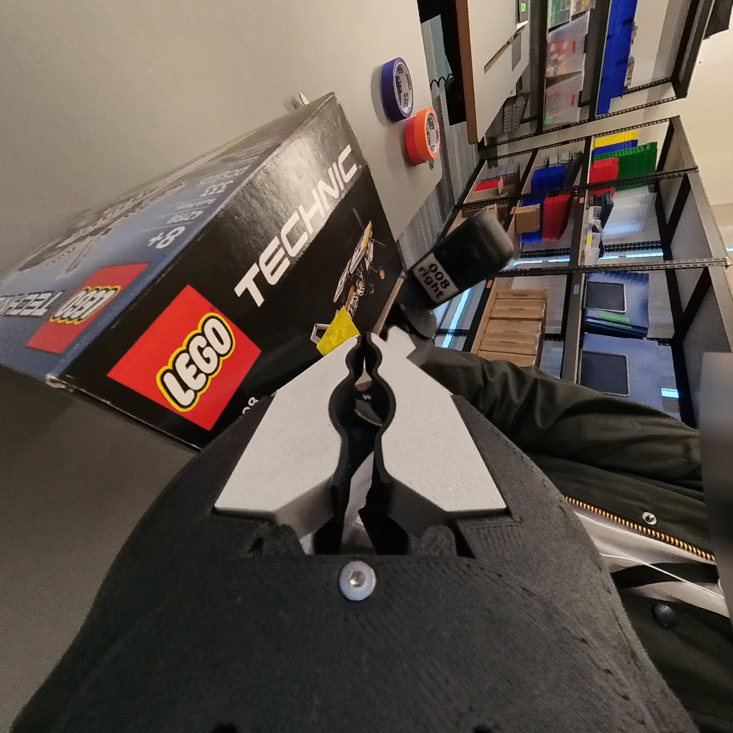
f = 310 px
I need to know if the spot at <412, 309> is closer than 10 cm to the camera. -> no
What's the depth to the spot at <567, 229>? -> about 308.8 cm
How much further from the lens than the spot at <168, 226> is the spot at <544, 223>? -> about 288.2 cm
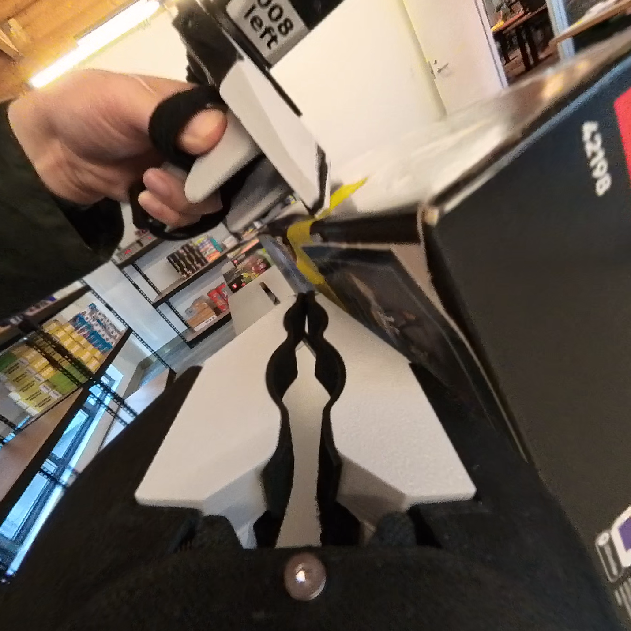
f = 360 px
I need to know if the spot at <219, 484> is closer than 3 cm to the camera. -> no
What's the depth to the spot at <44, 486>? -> about 231.6 cm
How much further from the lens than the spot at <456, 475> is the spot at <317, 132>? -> about 439.2 cm
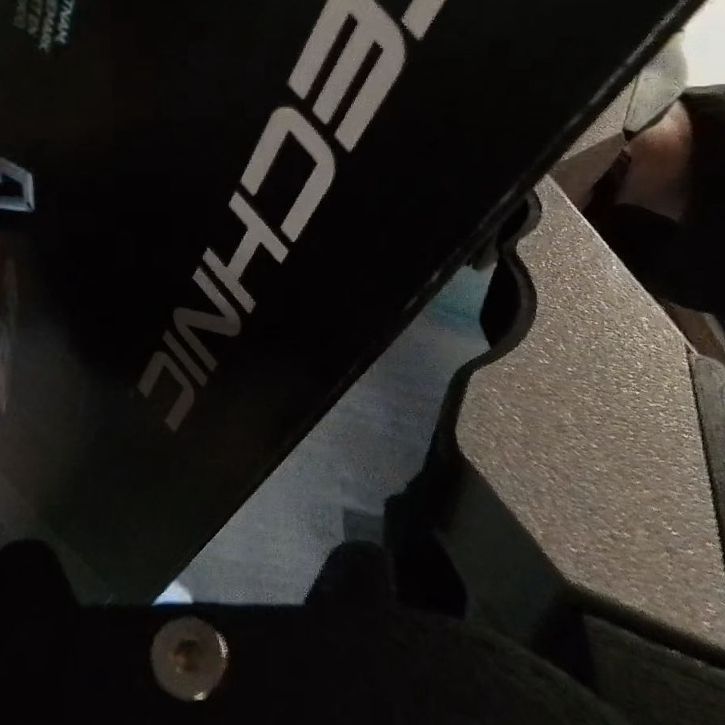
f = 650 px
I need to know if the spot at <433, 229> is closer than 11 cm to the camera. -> yes
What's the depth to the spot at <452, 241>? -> about 7.8 cm
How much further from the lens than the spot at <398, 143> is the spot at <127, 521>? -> about 7.5 cm
